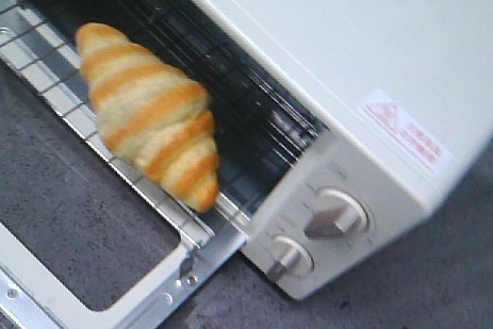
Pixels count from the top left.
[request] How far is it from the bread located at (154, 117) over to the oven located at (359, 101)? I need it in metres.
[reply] 0.130
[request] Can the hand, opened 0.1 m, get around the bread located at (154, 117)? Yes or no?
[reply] yes
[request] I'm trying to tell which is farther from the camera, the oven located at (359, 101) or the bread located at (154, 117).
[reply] bread
